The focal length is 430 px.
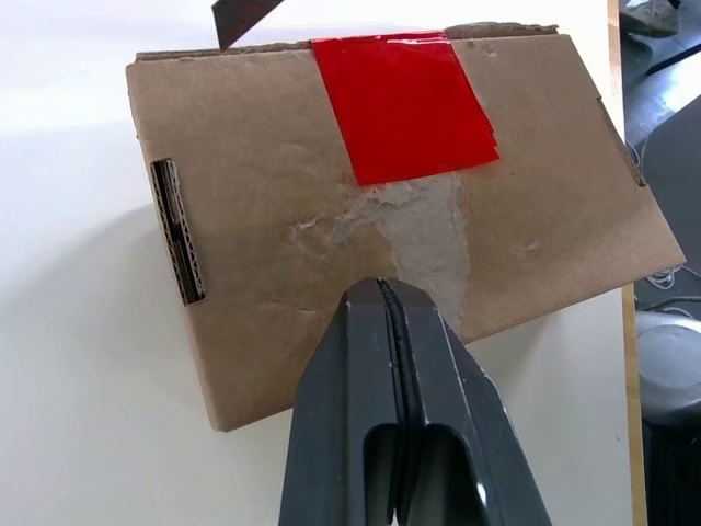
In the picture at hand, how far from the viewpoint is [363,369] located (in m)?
0.065

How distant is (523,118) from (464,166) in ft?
0.093

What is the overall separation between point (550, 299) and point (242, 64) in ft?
0.335

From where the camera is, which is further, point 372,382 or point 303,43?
point 303,43

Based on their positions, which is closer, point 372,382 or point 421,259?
point 372,382

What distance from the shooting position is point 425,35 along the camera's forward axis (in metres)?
0.129

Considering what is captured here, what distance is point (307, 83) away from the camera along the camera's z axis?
11.2cm

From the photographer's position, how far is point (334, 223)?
105 millimetres

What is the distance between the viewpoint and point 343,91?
0.115 metres

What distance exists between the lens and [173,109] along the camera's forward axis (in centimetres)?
10.2

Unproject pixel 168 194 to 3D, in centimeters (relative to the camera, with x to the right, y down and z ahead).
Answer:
(-4.1, -1.6, 9.7)

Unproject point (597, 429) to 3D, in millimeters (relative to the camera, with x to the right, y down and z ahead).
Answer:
(93, 62, 162)

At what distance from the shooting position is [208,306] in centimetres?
9.2

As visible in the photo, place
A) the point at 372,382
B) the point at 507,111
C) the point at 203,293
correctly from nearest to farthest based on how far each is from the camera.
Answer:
the point at 372,382 → the point at 203,293 → the point at 507,111

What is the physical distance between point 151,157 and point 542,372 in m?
0.149

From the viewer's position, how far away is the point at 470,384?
63 millimetres

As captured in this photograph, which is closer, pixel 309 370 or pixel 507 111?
pixel 309 370

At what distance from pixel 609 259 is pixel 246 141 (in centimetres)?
10.6

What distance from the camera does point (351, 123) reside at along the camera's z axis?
4.45 inches

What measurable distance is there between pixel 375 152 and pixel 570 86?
0.076 m

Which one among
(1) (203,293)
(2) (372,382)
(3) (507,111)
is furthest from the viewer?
(3) (507,111)

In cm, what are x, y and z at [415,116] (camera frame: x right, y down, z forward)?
(1.8, -4.1, 11.9)

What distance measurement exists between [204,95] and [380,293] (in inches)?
2.55
